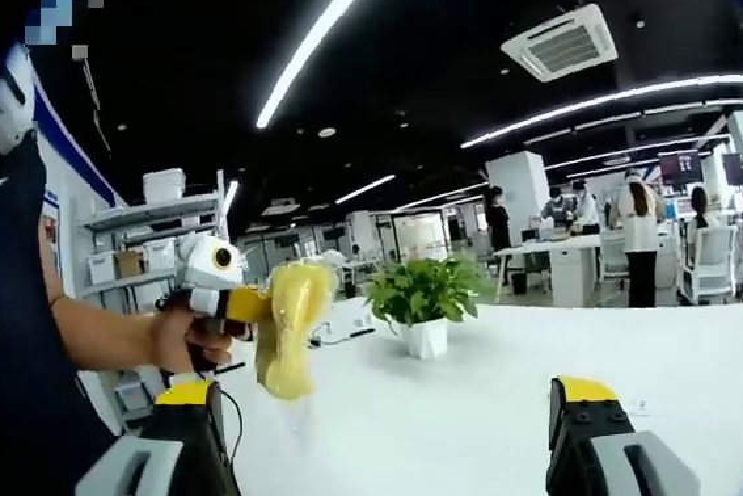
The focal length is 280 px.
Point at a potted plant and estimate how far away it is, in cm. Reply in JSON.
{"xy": [417, 294], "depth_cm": 73.8}
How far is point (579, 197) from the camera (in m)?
3.414
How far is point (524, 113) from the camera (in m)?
3.208
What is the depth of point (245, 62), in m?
1.681
